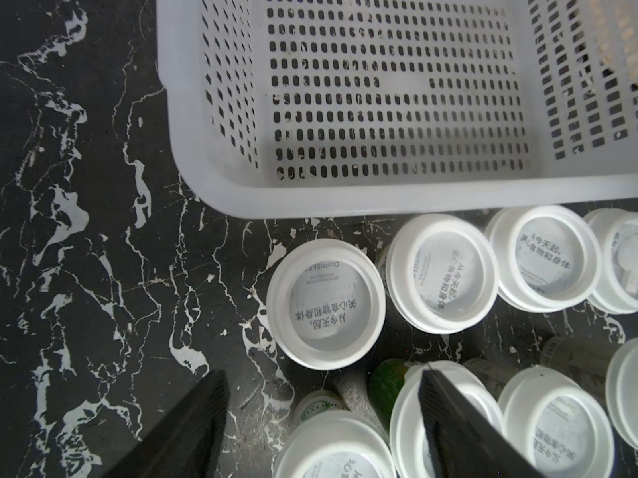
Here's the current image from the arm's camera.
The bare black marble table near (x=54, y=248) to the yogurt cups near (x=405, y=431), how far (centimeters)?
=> 27.2 cm
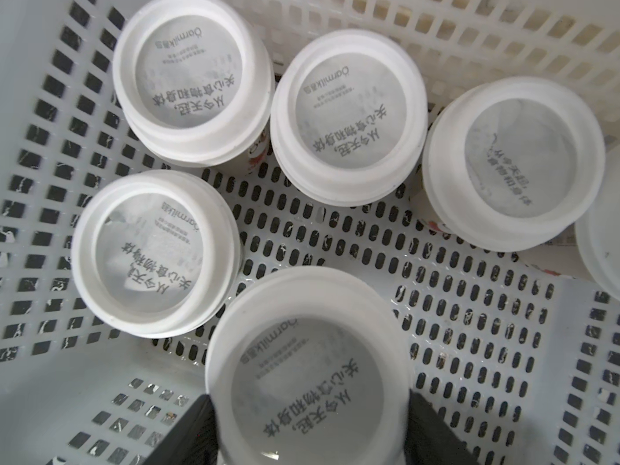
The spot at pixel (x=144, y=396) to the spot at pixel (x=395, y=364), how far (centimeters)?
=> 16.6 cm
